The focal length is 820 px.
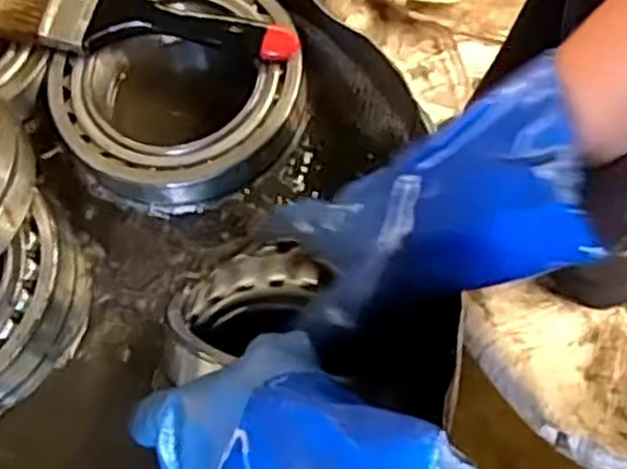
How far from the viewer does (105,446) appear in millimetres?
491

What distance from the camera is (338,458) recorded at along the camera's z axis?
329 mm

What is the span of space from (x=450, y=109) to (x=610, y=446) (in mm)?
404

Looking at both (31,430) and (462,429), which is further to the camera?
(462,429)

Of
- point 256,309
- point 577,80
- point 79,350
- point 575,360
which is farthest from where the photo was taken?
point 575,360

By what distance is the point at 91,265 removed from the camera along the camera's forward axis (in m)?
0.54

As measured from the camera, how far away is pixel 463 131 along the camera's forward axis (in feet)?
1.26

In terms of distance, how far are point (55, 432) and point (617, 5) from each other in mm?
387

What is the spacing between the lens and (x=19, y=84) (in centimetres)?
54.4

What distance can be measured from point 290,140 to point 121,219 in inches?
4.81

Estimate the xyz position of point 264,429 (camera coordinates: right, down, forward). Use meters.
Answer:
(-0.021, 0.087, 0.369)

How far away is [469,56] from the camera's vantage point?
90.8cm

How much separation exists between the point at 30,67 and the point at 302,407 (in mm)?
323

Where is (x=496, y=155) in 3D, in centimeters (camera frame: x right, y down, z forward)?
(8.3, -3.6, 37.0)

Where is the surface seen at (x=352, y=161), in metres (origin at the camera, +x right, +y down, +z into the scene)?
(0.026, -0.049, 0.550)

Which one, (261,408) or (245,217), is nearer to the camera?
(261,408)

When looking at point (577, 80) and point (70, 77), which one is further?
point (70, 77)

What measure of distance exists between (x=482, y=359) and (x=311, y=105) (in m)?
0.35

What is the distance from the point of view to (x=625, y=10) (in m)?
0.35

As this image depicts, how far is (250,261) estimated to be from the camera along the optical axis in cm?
48.2

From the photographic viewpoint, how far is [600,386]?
760 millimetres

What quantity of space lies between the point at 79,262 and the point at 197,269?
0.269 ft

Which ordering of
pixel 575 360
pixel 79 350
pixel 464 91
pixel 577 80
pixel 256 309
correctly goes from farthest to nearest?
pixel 464 91, pixel 575 360, pixel 79 350, pixel 256 309, pixel 577 80
